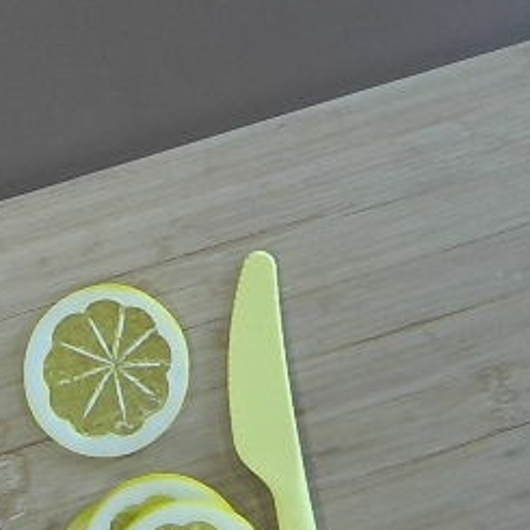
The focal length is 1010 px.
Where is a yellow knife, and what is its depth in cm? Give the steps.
Pixel: (260, 383)
Edges: (238, 452), (297, 441)
Span in the image = √((297 − 238)² + (452 − 441)²) = 60 px
True span ≈ 2.1 cm
Depth = focal length × true span ÷ span in the image = 1010 × 2.1 ÷ 60 = 35.4 cm
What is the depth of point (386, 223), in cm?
36.1
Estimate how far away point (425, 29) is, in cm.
38.4
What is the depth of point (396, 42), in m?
0.383
